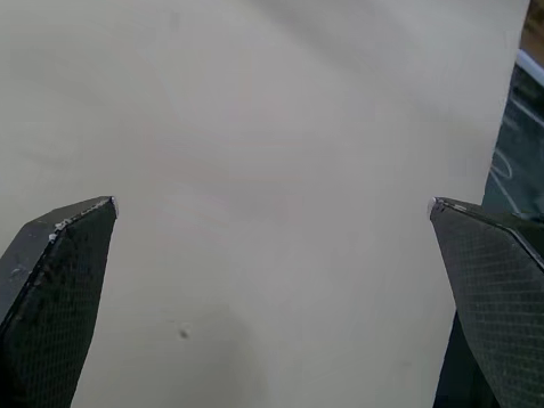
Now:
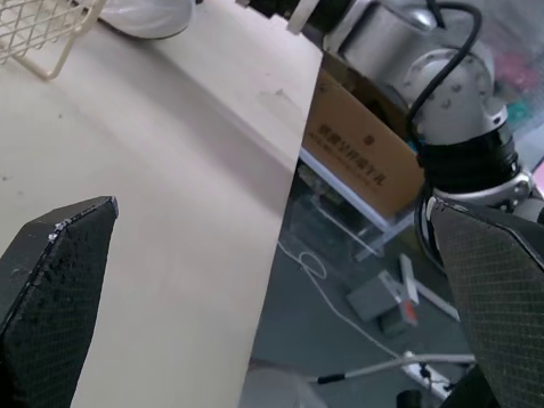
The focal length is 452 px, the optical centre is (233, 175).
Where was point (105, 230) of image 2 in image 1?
on the gripper
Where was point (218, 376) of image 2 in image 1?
[466, 156]
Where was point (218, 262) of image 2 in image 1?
[457, 68]
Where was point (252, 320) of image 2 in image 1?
[493, 122]
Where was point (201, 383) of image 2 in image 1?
[451, 157]
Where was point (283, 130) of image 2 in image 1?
out of view
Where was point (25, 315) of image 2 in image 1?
on the gripper
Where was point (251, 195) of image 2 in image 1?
[484, 18]
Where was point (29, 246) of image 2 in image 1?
on the gripper
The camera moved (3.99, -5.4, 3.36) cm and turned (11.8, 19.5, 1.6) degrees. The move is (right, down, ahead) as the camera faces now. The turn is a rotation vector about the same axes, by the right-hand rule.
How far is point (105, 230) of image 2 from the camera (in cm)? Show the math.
In image 1: it moves with the camera, so can't triangulate
Depth by eye ≈ 9.2 cm
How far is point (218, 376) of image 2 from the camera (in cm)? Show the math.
In image 1: (466, 156)
Lens distortion: small
With the camera's turn undone = (466, 156) rotated by (-11.8, -19.5, -1.6) degrees = (296, 244)
Shift in y = 244 - 376 = -132 px
Pixels from centre = 244 - 175 = 69 px
Depth = (focal length × move down - pixels from centre × move ahead) / shift = (452 × (-5.4) - 69 × 3.36) / (-132) = (-2440.8 - 231.84) / (-132) = -2672.64 / (-132) = 20.2 cm
